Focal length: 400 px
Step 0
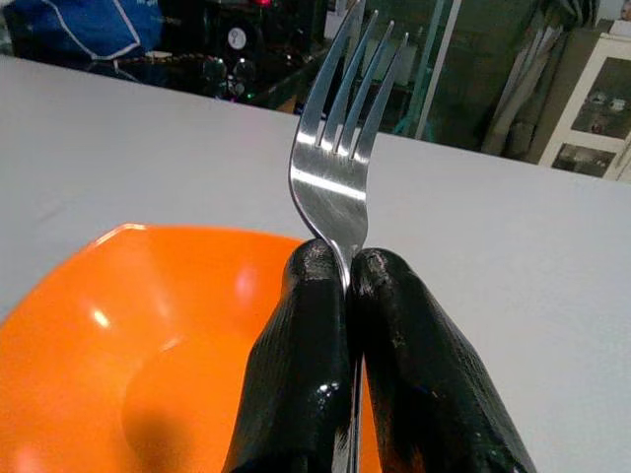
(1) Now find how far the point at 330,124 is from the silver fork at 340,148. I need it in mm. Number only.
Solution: 8
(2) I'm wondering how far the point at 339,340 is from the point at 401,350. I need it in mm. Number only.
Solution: 10
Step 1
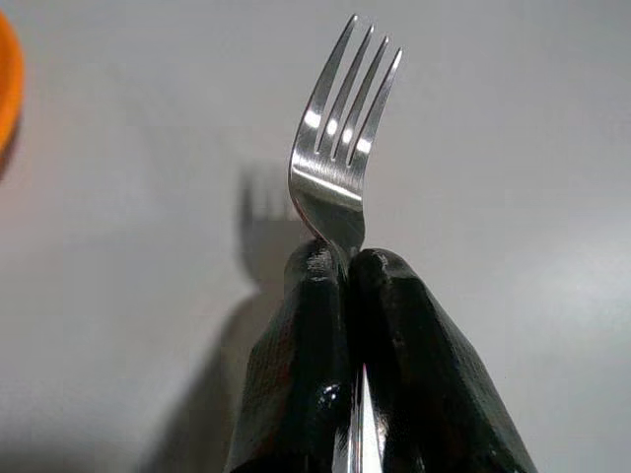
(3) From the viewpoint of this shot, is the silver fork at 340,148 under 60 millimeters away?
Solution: no
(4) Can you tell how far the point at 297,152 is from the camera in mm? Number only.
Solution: 109
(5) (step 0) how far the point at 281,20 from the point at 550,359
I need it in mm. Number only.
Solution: 1015
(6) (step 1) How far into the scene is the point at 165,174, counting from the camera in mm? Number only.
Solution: 121
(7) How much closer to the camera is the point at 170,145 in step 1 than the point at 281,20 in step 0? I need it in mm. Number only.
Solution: 898
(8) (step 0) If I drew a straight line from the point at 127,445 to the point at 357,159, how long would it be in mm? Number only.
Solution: 165
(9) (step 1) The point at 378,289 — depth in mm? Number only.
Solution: 76
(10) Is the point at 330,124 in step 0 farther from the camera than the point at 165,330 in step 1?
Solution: yes
